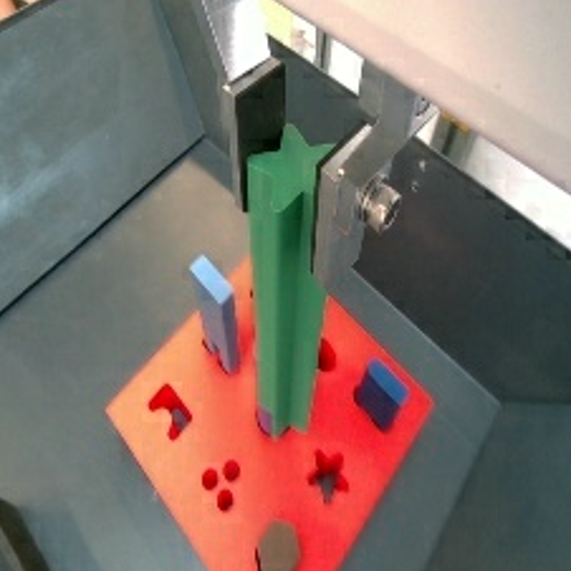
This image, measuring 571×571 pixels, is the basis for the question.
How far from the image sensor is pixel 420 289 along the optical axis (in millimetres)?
461

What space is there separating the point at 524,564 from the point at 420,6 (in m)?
0.372

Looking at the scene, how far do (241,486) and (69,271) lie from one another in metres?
0.322

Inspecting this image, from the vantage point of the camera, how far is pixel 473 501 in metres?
0.384

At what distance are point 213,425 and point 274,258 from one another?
10.23 inches

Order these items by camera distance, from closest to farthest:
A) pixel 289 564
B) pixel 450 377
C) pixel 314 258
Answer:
pixel 314 258
pixel 289 564
pixel 450 377

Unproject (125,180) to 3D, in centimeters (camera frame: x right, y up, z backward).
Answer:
(-22.6, 11.0, -55.0)

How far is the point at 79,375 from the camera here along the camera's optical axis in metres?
0.443

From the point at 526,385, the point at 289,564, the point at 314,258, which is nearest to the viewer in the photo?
the point at 314,258

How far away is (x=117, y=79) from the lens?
545 mm

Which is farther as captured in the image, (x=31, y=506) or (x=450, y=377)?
(x=450, y=377)

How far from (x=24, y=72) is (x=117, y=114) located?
112mm

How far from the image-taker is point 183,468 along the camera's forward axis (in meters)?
0.355

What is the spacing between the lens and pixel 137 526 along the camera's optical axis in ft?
1.240

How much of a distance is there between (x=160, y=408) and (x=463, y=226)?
0.338 meters

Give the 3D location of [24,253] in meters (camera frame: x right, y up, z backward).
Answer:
(-0.327, 0.030, -0.482)

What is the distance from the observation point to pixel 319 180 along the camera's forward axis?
0.113 m

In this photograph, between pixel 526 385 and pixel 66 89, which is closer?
pixel 526 385

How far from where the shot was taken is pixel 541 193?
43.0 centimetres

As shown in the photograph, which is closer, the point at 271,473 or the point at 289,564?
the point at 289,564

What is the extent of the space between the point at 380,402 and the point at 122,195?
0.407 m

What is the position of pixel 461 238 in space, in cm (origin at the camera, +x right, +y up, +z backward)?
(18.0, 3.6, -40.9)

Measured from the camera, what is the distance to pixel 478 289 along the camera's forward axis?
415 mm
